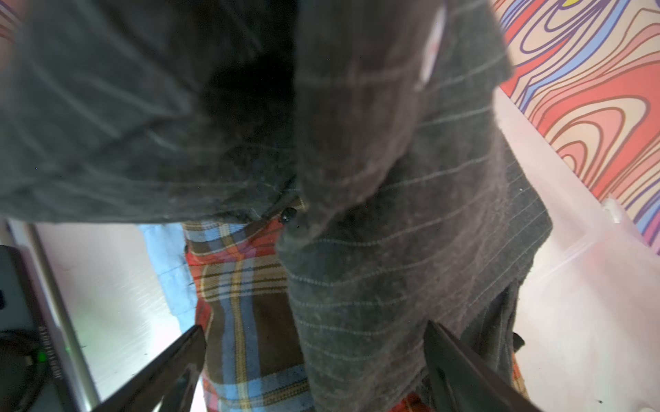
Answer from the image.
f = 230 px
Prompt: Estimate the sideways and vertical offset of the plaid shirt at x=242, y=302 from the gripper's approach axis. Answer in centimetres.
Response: It's 4.7 cm left and 2.2 cm down in the gripper's frame.

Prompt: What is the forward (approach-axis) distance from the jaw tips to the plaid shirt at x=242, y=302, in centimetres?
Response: Approximately 3.7 cm.

